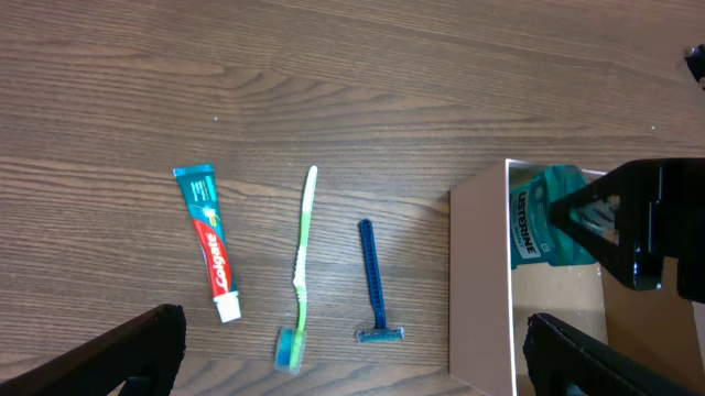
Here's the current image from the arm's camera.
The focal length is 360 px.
Which direction, left or right, is a sideways-moving arm going if it passes over the mouthwash bottle near <542, 245> before the toothpaste? left
If this photo were printed and then turned round through a half circle, which side would the toothpaste be on, right or left? right
Which way does the mouthwash bottle near <542, 245> travel if it's shoved inward, toward the photo's middle, left or right? left
